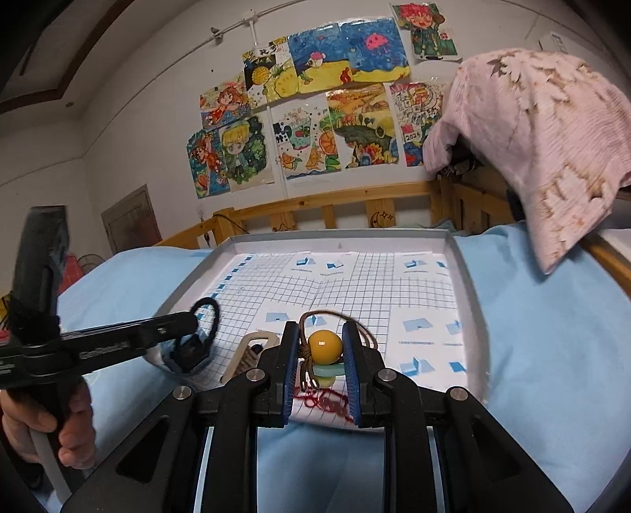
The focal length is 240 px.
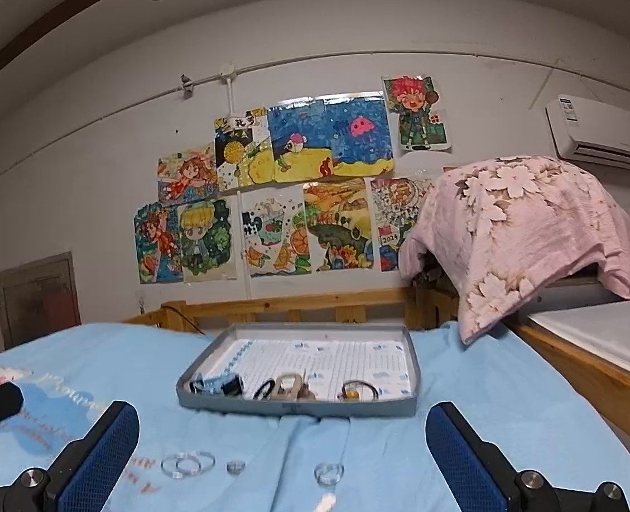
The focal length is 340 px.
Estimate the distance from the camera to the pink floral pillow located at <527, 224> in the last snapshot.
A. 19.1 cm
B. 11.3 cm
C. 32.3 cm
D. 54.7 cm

D.

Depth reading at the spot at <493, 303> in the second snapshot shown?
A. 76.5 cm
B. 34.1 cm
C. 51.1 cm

C.

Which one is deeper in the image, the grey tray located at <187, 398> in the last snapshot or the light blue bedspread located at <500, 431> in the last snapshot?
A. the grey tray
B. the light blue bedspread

A.

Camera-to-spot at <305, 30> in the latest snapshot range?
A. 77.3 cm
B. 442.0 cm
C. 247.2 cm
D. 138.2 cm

D.

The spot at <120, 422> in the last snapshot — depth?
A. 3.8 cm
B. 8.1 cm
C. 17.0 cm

B.

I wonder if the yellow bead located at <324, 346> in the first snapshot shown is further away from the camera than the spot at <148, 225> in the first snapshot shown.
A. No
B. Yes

A.

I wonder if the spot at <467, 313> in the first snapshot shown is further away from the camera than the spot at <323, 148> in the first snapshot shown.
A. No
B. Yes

A.

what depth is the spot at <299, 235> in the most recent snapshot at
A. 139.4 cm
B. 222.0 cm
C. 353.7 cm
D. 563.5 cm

A.

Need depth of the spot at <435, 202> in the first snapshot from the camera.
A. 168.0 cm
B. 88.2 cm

B.

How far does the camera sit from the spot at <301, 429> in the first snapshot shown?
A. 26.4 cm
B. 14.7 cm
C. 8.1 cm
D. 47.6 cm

B.

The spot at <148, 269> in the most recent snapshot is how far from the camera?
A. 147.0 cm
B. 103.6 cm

A.

